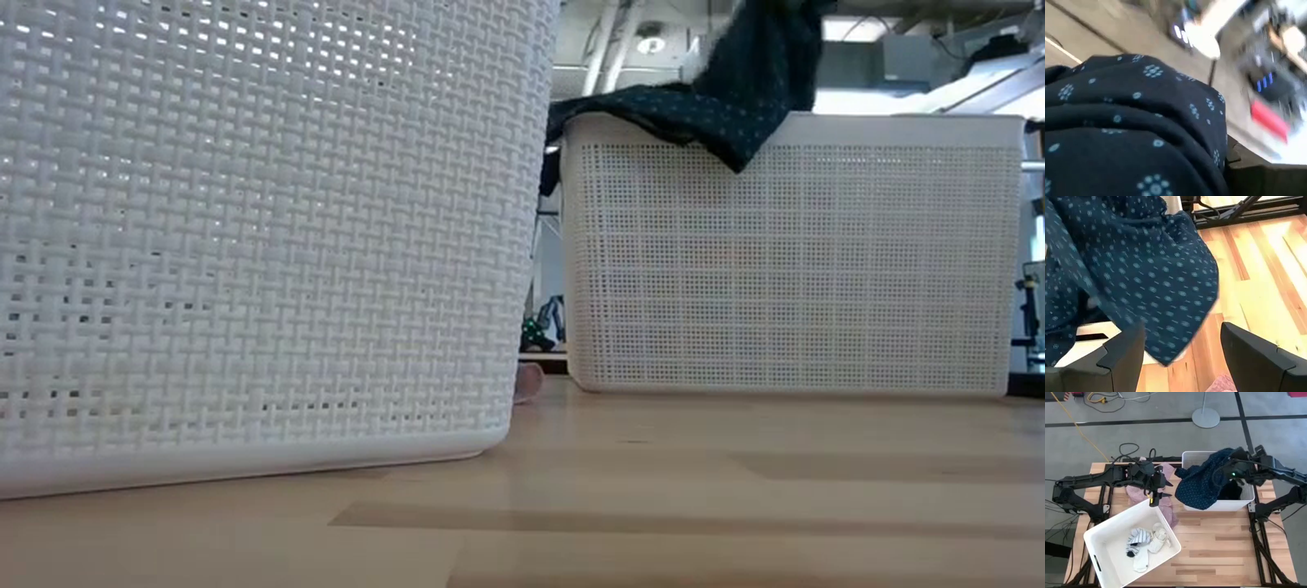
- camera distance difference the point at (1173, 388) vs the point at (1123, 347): 28.2 cm
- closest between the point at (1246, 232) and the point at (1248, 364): the point at (1248, 364)
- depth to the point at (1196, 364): 37.5 cm
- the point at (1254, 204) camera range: 60.2 cm
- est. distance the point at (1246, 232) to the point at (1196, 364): 41.5 cm
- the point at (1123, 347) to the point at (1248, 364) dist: 4.9 cm
